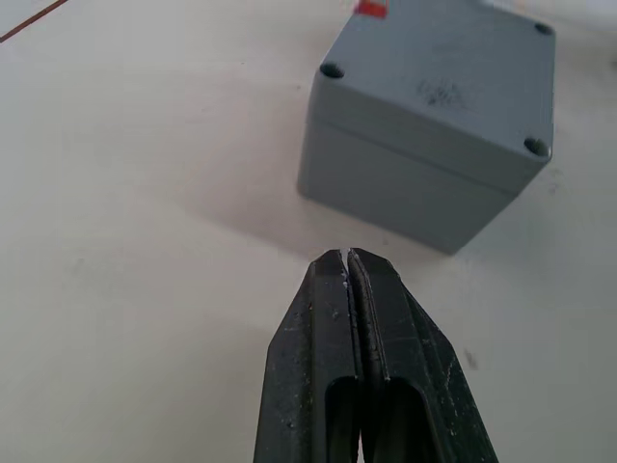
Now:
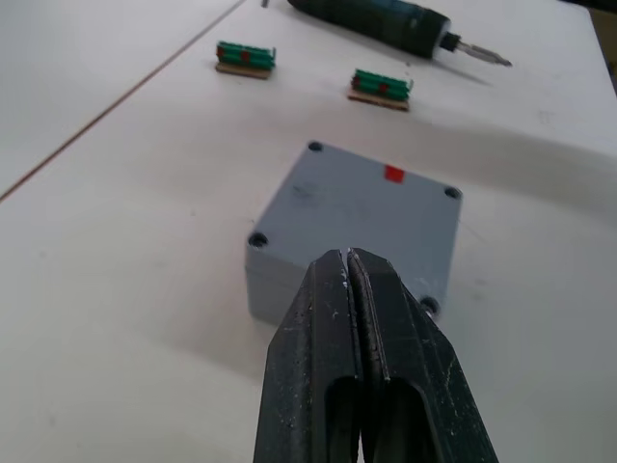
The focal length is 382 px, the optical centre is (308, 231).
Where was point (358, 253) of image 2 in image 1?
on the gripper
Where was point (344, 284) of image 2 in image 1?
on the gripper
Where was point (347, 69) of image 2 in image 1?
out of view
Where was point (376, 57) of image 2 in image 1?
out of view
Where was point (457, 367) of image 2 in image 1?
on the gripper
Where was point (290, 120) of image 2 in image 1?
out of view
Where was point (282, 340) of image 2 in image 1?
on the gripper
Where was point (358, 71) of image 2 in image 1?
out of view
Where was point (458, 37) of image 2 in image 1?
out of view
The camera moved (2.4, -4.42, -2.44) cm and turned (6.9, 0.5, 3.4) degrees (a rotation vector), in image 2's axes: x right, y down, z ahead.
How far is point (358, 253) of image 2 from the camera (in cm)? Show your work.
Match in image 1: it moves with the camera, so can't triangulate
Depth by eye ≈ 8.5 cm
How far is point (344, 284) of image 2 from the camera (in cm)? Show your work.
Match in image 1: it moves with the camera, so can't triangulate
Depth by eye ≈ 7.5 cm
